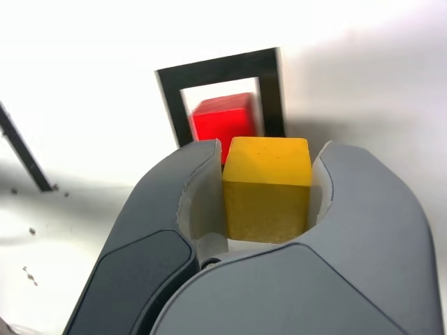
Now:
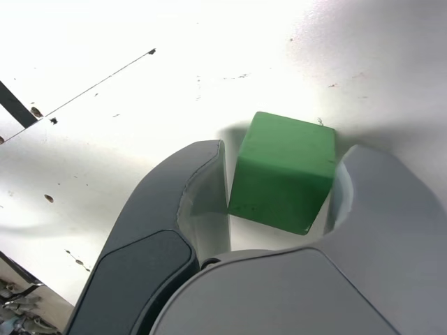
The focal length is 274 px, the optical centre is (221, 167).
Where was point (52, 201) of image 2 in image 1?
[33, 233]
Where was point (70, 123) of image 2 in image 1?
[78, 199]
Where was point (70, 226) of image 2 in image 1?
[39, 251]
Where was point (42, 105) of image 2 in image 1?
[62, 186]
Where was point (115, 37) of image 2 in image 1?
[125, 176]
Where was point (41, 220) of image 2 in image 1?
[13, 243]
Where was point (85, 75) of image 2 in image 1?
[100, 183]
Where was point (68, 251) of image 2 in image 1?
[24, 268]
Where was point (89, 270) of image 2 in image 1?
[37, 284]
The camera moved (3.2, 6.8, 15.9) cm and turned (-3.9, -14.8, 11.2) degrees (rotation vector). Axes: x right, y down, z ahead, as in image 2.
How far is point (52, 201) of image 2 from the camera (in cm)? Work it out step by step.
Same point in image 1: (33, 233)
Lens distortion: small
Corrected for the turn = (33, 233) rotated by (3.9, 14.8, -11.2) degrees = (137, 231)
Shift in x = 137 − 52 = 85 px
Pixels from centre = 137 − 221 = -84 px
Depth = (focal length × move right − pixels from centre × move ahead) ÷ shift = (274 × 3.2 − (-84) × 15.9) ÷ 85 = (876.8 − (-1335.6)) ÷ 85 = 2212.4 ÷ 85 = 26.0 cm
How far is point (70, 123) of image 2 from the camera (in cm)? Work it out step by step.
Same point in image 1: (78, 199)
Lens distortion: small
Corrected for the turn = (78, 199) rotated by (3.9, 14.8, -11.2) degrees = (165, 196)
Shift in x = 165 − 70 = 95 px
Pixels from centre = 165 − 221 = -56 px
Depth = (focal length × move right − pixels from centre × move ahead) ÷ shift = (274 × 3.2 − (-56) × 15.9) ÷ 95 = (876.8 − (-890.4)) ÷ 95 = 1767.2 ÷ 95 = 18.6 cm
